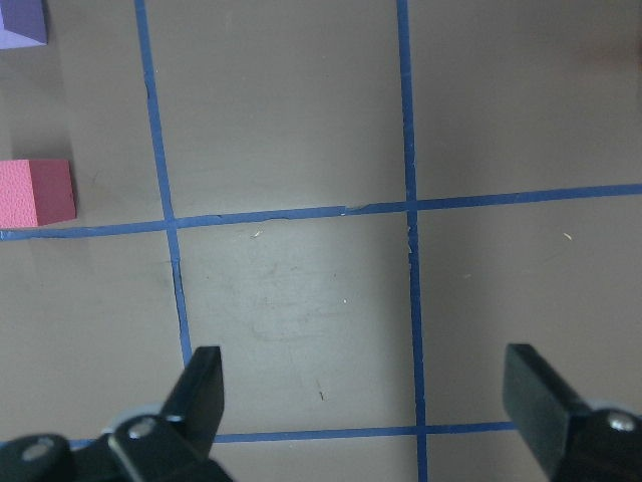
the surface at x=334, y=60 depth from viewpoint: 43.3 cm
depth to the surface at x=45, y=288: 48.9 cm
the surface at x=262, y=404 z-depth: 50.1 cm
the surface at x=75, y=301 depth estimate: 49.0 cm
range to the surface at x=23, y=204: 41.2 cm
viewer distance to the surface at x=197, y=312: 48.6 cm
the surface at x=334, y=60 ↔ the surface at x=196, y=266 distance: 24.2 cm
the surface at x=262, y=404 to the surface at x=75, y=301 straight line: 22.4 cm
